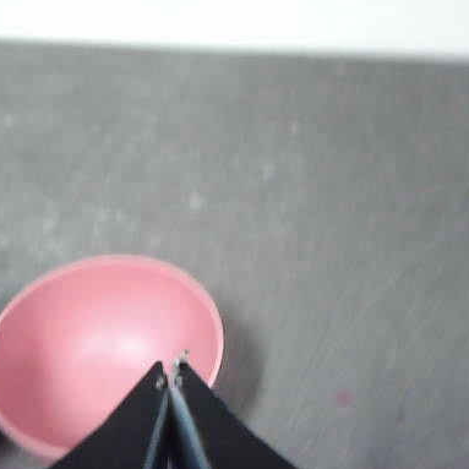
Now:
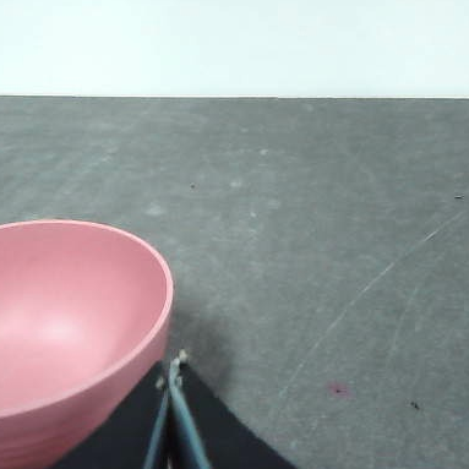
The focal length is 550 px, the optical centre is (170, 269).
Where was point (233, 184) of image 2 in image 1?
[265, 171]
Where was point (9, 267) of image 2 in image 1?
[88, 293]
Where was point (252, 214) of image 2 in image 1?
[282, 209]
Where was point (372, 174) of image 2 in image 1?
[393, 162]
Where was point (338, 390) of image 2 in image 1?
[343, 400]
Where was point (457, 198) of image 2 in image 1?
[466, 196]
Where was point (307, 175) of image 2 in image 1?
[334, 162]
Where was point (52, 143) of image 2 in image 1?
[95, 112]
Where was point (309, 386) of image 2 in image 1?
[322, 392]
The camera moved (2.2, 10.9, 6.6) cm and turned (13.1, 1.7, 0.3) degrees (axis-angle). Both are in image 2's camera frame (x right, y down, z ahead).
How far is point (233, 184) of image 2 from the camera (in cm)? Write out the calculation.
Match in image 1: (265, 171)
Lens distortion: small
Corrected for the turn = (265, 171) rotated by (-13.1, -1.7, -0.3) degrees = (247, 298)
Shift in y = 298 − 184 = 114 px
Pixels from centre = 298 − 269 = 29 px
Depth = (focal length × move down − pixels from centre × move ahead) / shift = (550 × 10.9 − 29 × 6.6) / 114 = (5995 − 191.4) / 114 = 5803.6 / 114 = 50.9 cm
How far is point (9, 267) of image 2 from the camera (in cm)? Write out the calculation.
Match in image 1: (88, 293)
Lens distortion: small
Corrected for the turn = (88, 293) rotated by (-13.1, -1.7, -0.3) degrees = (68, 424)
Shift in y = 424 − 267 = 157 px
Pixels from centre = 424 − 269 = 155 px
Depth = (focal length × move down − pixels from centre × move ahead) / shift = (550 × 10.9 − 155 × 6.6) / 157 = (5995 − 1023) / 157 = 4972 / 157 = 31.7 cm
